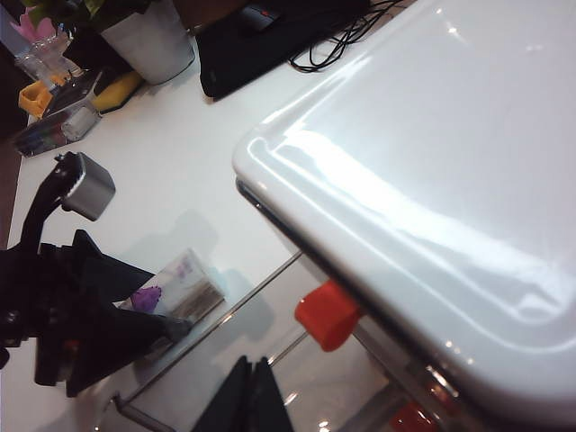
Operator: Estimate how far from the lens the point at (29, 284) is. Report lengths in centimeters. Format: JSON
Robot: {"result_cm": 26.4}
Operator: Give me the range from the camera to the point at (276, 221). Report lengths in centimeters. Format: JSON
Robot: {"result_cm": 12.6}
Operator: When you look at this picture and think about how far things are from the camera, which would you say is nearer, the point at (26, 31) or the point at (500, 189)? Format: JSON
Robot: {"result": "point at (500, 189)"}
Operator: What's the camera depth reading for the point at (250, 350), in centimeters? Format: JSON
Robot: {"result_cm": 29.2}
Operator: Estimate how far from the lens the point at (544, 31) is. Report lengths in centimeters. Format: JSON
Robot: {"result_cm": 12.1}
